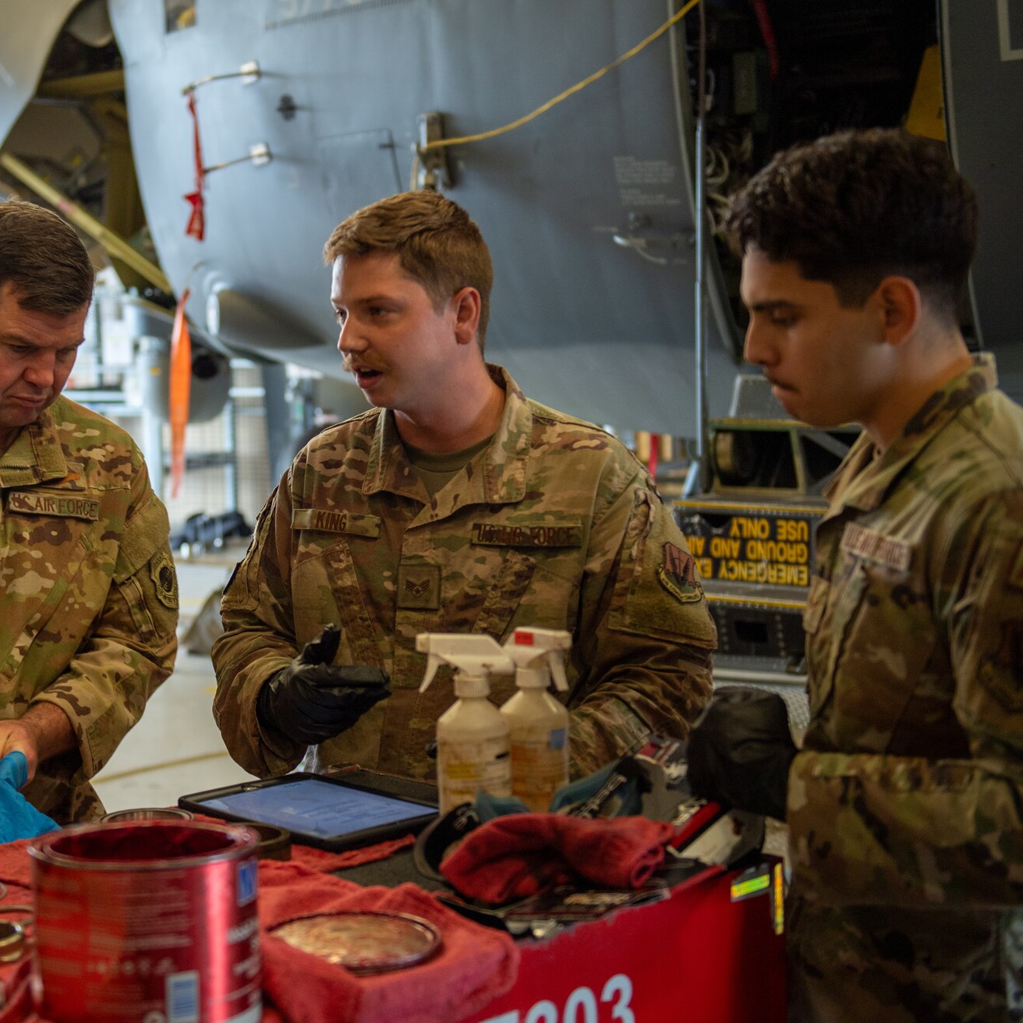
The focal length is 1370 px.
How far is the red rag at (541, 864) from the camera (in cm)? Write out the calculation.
Edges: (440, 865), (669, 840)
True size ≈ 25.2 cm
Size in pixels = √((669 - 440)² + (865 - 840)²) = 230 px
Depth = focal length × true size / size in pixels = 1370 × 25.2 / 230 = 150.1 cm
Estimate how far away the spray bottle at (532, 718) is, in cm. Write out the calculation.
Edges: (536, 628), (534, 811)
True size ≈ 22.8 cm
Size in pixels = √((536 - 534)² + (811 - 628)²) = 183 px
Depth = focal length × true size / size in pixels = 1370 × 22.8 / 183 = 170.7 cm
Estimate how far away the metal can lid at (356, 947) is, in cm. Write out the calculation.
Edges: (270, 933), (441, 935)
True size ≈ 16.5 cm
Size in pixels = √((441 - 270)² + (935 - 933)²) = 171 px
Depth = focal length × true size / size in pixels = 1370 × 16.5 / 171 = 132.2 cm
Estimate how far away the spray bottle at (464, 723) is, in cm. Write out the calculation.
Edges: (457, 634), (471, 802)
True size ≈ 20.4 cm
Size in pixels = √((471 - 457)² + (802 - 634)²) = 169 px
Depth = focal length × true size / size in pixels = 1370 × 20.4 / 169 = 165.4 cm
